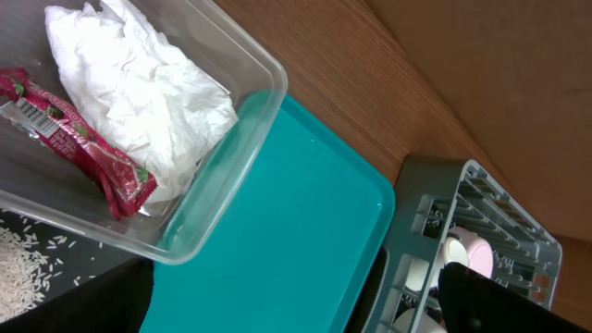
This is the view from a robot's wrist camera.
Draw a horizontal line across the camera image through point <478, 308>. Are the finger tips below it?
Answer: No.
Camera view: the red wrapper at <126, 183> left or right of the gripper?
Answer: Left.
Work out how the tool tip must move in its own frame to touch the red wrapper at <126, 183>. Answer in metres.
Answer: 0.146 metres to the left, 0.053 metres down, 0.152 metres forward.
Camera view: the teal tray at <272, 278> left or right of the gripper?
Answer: Left.
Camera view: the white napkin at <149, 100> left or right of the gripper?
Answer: Left.
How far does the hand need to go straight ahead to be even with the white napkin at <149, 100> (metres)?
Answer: 0.196 metres.
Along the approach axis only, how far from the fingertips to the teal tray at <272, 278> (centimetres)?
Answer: 21.6 centimetres.
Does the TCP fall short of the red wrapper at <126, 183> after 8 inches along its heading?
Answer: No.
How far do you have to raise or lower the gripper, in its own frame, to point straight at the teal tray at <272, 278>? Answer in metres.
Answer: 0.230 metres down.
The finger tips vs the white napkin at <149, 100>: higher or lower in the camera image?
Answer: Lower.
